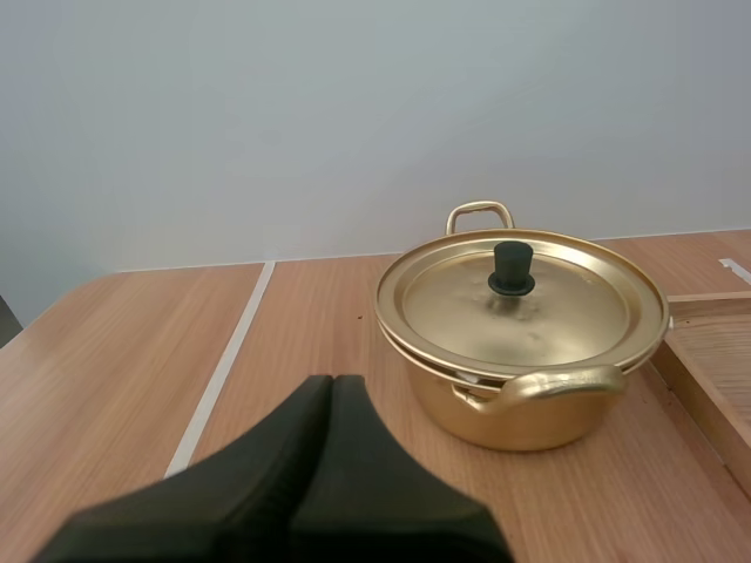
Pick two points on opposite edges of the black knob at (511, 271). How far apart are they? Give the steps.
Actual span ≈ 3.2 cm
Opposite edges: (511, 242), (511, 296)
Span in pixels = 296 - 242 = 54 px
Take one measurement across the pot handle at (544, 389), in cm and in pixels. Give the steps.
Actual span ≈ 7.9 cm
Opposite edges: (459, 399), (627, 380)
Span in pixels = √((627 - 459)² + (399 - 380)²) = 169 px
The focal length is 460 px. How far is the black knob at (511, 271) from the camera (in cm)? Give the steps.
Depth = focal length · actual span / span in pixels = 460 · 3.2 / 54 = 27.3 cm
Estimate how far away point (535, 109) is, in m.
0.42
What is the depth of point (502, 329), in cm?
25.0
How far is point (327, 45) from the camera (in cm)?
39.7
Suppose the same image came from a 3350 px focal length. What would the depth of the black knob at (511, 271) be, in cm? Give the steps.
Depth = focal length · actual span / span in pixels = 3350 · 3.2 / 54 = 198.5 cm
